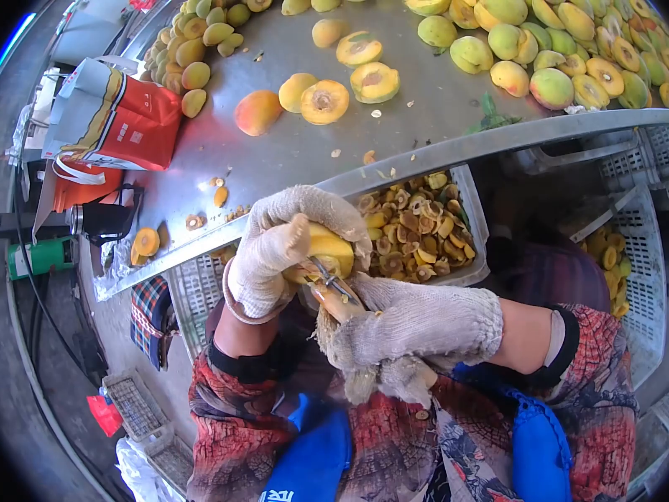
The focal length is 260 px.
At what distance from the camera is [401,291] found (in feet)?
0.545

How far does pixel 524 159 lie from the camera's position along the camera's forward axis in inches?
15.36

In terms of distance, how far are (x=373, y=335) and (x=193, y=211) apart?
41.4 centimetres

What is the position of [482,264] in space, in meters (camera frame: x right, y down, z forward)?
(0.247, 0.023, 0.379)

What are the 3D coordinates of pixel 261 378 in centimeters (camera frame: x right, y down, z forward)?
(-7.8, 13.3, 23.6)

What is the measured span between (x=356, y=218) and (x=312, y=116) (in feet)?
0.676

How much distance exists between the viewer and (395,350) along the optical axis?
14.2 centimetres

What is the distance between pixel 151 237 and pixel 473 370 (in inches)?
23.28

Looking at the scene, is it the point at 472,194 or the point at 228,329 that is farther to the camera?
the point at 472,194

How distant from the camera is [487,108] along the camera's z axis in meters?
0.248

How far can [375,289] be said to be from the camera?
174 millimetres

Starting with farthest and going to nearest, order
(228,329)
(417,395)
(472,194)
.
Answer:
(472,194), (228,329), (417,395)

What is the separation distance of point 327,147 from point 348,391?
289 mm

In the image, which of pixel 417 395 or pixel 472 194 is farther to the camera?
pixel 472 194

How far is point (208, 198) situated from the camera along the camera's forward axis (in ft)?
1.315

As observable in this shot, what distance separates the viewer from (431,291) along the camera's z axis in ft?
0.536

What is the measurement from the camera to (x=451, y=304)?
0.496ft

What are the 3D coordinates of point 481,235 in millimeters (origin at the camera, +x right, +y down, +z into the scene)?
(240, -26, 369)

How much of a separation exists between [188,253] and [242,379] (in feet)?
0.743

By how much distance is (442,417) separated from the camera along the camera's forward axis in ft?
0.531

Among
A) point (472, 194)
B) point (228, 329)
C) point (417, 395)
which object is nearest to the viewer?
point (417, 395)

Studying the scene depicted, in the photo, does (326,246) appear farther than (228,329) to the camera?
No

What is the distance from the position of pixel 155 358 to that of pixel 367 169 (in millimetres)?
999
